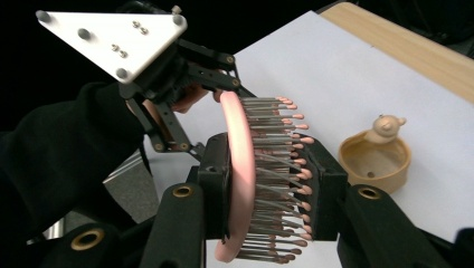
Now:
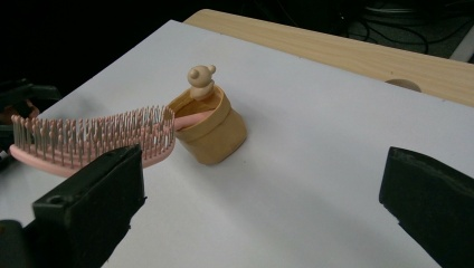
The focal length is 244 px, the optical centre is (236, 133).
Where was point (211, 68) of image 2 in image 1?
[402, 121]
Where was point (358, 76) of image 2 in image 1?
out of view
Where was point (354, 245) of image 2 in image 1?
out of view
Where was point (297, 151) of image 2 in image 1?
[463, 221]
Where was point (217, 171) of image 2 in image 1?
hidden
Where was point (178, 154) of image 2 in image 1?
hidden
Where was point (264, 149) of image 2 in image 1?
[421, 204]
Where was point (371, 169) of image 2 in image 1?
out of view
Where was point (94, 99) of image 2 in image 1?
hidden
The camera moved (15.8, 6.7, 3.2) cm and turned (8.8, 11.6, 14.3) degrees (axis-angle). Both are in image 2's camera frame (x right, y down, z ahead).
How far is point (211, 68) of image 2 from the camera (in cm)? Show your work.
Same point in image 1: (402, 121)
Lens distortion: small
Without the rotation = (402, 121) rotated by (-8.8, -11.6, -14.3) degrees = (335, 127)
Parallax in x = 335 - 211 = 124 px
Pixels from centre = 335 - 236 = 99 px
Depth = (focal length × move right - pixels from centre × move ahead) / parallax = (244 × 15.8 - 99 × 3.2) / 124 = (3855.2 - 316.8) / 124 = 3538.4 / 124 = 28.5 cm
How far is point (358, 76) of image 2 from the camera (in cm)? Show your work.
Same point in image 1: out of view, so can't triangulate
Estimated depth ≈ 33.6 cm
